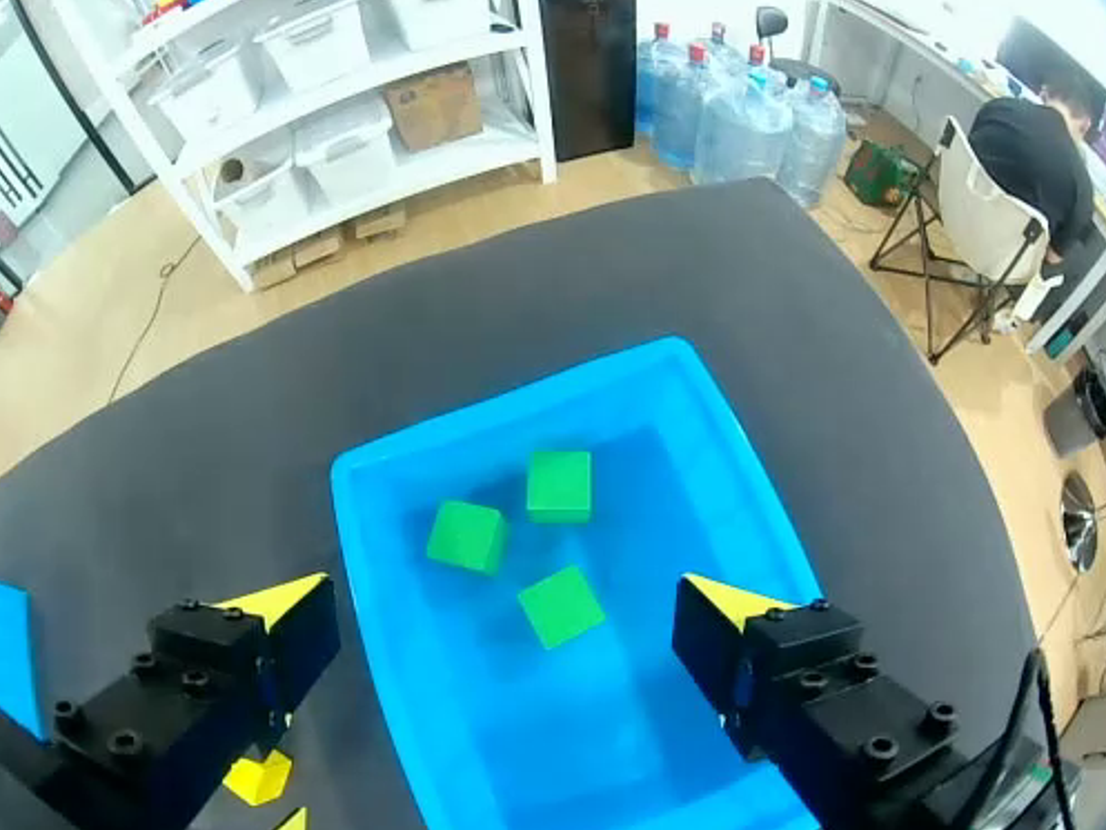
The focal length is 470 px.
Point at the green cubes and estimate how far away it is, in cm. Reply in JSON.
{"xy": [466, 539], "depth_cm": 21.4}
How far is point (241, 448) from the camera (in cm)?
28.8
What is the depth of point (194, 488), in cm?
27.9
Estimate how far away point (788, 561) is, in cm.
15.5
